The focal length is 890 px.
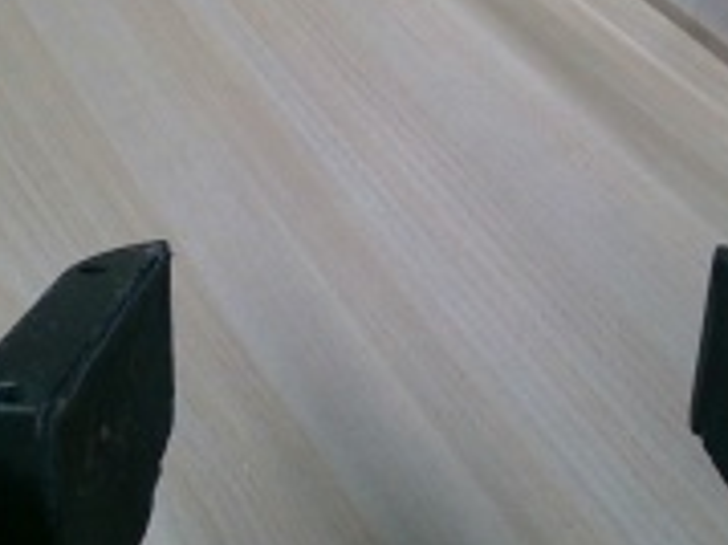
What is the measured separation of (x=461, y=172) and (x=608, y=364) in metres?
0.047

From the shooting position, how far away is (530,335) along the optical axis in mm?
158

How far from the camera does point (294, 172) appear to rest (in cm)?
17.7

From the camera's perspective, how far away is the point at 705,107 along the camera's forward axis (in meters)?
0.180

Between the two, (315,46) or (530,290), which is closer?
(530,290)

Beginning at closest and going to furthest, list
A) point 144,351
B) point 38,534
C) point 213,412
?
1. point 38,534
2. point 144,351
3. point 213,412

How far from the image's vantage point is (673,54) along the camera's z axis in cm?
18.7

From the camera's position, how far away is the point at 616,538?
0.140 metres

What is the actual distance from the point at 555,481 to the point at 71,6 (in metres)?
0.149

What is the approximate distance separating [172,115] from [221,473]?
7.8 centimetres

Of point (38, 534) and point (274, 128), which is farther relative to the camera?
point (274, 128)

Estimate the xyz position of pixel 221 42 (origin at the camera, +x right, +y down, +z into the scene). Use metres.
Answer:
(-0.032, -0.051, 0.194)

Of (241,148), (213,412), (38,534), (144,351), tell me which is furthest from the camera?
(241,148)

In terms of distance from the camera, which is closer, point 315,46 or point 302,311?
point 302,311

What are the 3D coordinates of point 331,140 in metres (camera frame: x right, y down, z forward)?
(-0.007, -0.027, 0.180)

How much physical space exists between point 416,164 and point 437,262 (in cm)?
2.2

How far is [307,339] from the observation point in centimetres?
15.9

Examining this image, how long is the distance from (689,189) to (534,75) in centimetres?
4.0

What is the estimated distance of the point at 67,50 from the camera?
0.195 meters

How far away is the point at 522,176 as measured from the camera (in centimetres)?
17.4

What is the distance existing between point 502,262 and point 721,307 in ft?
0.230

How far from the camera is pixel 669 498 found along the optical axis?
143 mm

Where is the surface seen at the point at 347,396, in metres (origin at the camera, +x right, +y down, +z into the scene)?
(-0.003, 0.021, 0.154)
